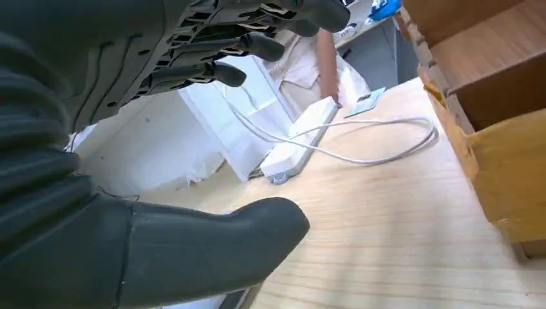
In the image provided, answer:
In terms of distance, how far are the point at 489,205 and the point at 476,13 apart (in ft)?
0.64

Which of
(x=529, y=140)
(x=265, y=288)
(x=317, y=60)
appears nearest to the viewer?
(x=529, y=140)

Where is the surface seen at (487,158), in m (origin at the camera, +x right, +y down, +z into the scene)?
(0.083, 0.001, 0.108)

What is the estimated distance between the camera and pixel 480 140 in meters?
0.11

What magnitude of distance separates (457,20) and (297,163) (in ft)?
0.72

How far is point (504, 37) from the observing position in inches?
7.76

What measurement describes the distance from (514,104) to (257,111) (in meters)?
0.39

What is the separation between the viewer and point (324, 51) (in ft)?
2.69

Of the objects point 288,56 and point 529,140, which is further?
point 288,56

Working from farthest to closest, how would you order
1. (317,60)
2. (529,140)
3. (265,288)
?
(317,60)
(265,288)
(529,140)

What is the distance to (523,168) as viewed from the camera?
10.6 cm

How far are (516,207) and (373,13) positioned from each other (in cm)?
226.9

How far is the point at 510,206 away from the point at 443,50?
6.53 inches

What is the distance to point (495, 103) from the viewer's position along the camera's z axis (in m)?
0.13

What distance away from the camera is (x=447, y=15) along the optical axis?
0.775 ft

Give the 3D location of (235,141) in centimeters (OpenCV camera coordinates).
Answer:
(-6.5, -2.2, 43.5)

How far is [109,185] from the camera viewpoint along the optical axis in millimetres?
1036

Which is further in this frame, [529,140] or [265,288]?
[265,288]

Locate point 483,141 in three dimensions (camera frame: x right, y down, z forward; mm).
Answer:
(80, -5, 105)

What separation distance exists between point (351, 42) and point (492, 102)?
245.7 centimetres

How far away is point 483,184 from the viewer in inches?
4.49

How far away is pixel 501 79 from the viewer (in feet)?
0.40
